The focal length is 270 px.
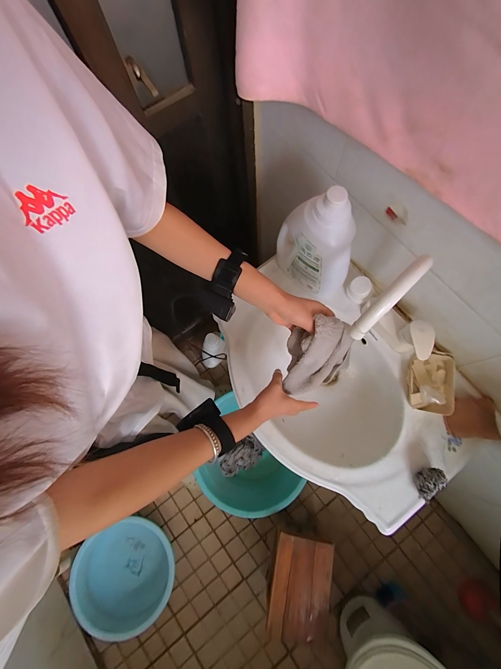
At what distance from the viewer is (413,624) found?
1.04 metres

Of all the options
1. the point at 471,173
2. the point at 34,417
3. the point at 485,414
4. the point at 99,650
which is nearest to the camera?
the point at 34,417

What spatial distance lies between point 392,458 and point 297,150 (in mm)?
682

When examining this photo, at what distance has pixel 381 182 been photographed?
46.5 centimetres

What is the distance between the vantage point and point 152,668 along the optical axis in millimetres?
1053

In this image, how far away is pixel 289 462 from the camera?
545 mm

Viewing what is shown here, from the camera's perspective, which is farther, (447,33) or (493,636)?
(493,636)

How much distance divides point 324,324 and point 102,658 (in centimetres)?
162.7

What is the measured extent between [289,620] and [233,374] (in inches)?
34.16

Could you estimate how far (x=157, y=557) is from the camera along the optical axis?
1.11 meters

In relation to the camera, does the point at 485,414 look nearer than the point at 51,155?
No

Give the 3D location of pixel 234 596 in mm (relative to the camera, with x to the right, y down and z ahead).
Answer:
(-64, 1078, 1117)

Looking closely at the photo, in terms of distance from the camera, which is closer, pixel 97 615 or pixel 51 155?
pixel 51 155

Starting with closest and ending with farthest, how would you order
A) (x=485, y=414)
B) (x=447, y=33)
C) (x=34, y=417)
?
(x=34, y=417), (x=447, y=33), (x=485, y=414)

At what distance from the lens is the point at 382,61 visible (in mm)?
333

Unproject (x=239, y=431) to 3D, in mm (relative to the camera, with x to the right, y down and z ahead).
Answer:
(-15, 145, 406)

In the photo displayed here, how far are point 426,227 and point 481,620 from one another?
1.52 m

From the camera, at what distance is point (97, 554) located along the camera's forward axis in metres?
1.13

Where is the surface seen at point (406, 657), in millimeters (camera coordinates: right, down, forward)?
(436, 896, 737)

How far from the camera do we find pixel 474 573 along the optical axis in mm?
1057

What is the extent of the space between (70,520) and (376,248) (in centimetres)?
64.1

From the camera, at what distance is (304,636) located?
0.85 metres

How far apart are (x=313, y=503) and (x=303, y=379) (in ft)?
3.19
